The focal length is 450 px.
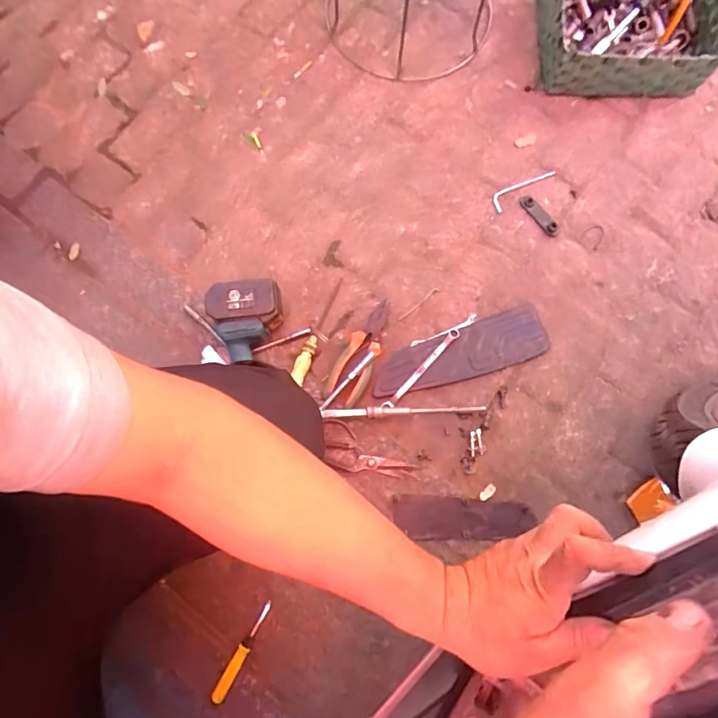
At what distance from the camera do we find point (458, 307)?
0.847 meters

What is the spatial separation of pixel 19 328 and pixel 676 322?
967mm

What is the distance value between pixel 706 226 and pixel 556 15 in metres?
0.500

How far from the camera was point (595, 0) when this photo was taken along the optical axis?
0.915 metres

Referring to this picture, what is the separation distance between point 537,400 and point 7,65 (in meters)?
1.310

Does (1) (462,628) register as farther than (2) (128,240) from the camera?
No

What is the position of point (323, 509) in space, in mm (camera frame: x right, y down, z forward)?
(-26, 109, 329)

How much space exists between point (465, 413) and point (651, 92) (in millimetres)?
763

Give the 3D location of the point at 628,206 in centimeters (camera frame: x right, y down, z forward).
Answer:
(52.2, -29.5, 87.5)

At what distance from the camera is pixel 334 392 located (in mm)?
773

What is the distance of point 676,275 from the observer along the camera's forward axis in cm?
85.2

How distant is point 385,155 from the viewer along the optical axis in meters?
0.906

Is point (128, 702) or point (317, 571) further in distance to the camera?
point (128, 702)

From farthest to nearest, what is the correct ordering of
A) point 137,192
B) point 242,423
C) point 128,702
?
point 137,192, point 128,702, point 242,423

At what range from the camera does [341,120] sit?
0.907 m

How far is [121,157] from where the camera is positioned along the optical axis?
0.919m

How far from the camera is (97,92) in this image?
94.6cm

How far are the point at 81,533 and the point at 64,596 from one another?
0.059 metres

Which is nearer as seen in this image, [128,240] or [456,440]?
[456,440]

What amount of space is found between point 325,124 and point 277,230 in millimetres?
252

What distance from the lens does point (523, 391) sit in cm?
81.2

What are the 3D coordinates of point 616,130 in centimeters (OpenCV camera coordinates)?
(52.6, -46.7, 92.3)

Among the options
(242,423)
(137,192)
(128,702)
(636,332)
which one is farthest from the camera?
(137,192)
